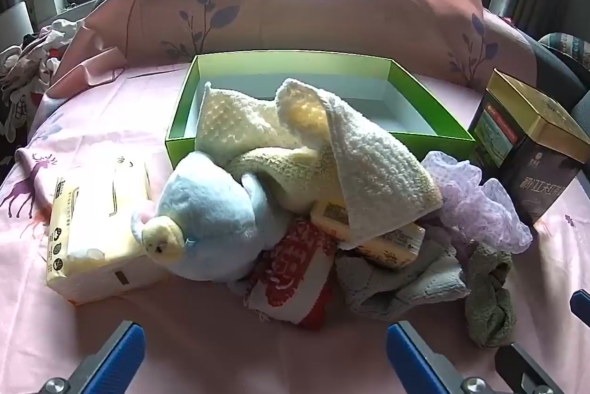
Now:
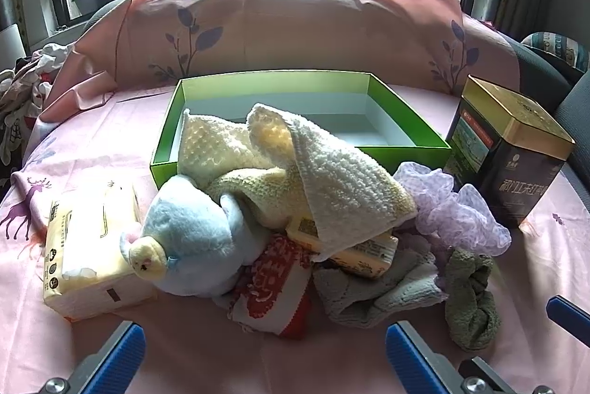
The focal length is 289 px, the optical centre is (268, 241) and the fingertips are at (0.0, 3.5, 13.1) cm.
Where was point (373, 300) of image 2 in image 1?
[395, 291]
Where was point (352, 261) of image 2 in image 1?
[378, 250]
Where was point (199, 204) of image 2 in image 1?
[221, 183]
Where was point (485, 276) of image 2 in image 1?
[504, 273]
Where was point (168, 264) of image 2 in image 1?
[185, 246]
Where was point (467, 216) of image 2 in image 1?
[494, 211]
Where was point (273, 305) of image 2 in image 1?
[293, 293]
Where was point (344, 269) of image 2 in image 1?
[368, 258]
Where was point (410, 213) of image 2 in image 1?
[437, 204]
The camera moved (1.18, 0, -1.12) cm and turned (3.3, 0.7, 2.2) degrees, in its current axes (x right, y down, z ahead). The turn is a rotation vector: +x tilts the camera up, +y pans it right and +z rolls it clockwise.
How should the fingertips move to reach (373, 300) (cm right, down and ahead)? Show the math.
In image 1: (395, 291)
Lens distortion: too large to triangulate
Depth ≈ 19.6 cm
Right of the camera ≈ 7.6 cm
Down from the camera ≈ 4.2 cm
Offset = (right, down, depth) − fingertips = (7.6, 4.2, 19.6) − (0.0, 3.5, 13.1) = (7.6, 0.7, 6.5) cm
Between the fingers? no
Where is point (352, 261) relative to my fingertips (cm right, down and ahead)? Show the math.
In image 1: (378, 250)
Lens distortion: too large to triangulate
Depth ≈ 18.4 cm
Right of the camera ≈ 5.5 cm
Down from the camera ≈ 1.3 cm
Offset = (right, down, depth) − fingertips = (5.5, 1.3, 18.4) − (0.0, 3.5, 13.1) = (5.5, -2.2, 5.3) cm
Between the fingers? no
